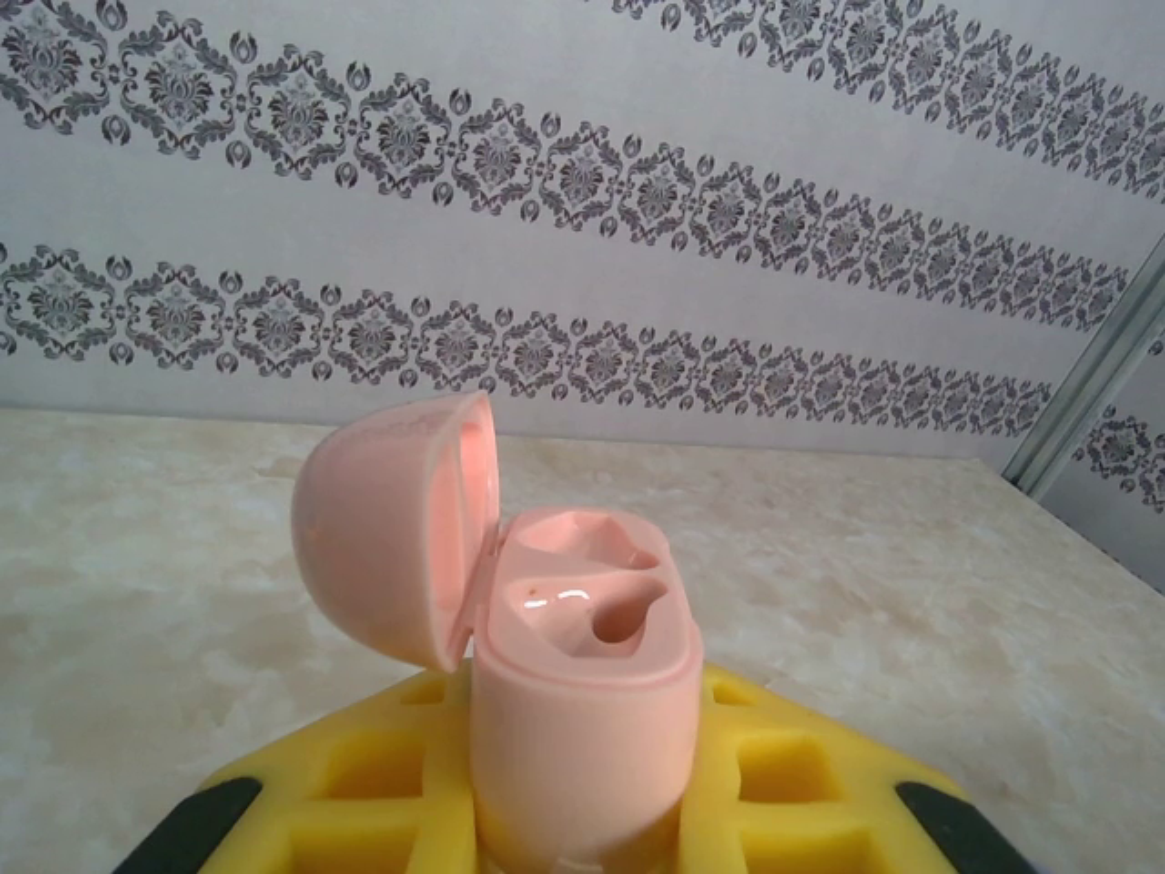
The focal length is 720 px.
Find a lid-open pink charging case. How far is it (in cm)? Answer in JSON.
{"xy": [568, 596], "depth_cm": 7.4}
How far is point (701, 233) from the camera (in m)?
0.535
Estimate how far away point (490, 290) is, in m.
0.502
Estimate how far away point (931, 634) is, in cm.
49.7
